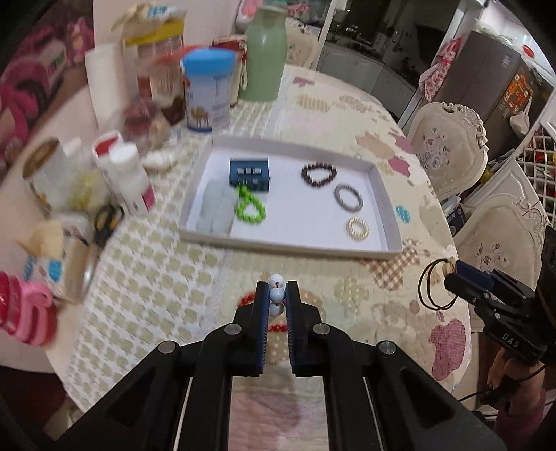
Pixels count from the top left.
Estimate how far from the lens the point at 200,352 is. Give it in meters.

0.058 m

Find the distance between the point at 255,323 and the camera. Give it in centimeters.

7.9 cm

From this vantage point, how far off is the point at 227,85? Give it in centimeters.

33.8 cm

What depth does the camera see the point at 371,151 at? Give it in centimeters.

48.7 cm

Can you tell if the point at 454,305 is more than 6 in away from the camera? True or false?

true

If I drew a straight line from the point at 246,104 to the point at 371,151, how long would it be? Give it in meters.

0.349 m

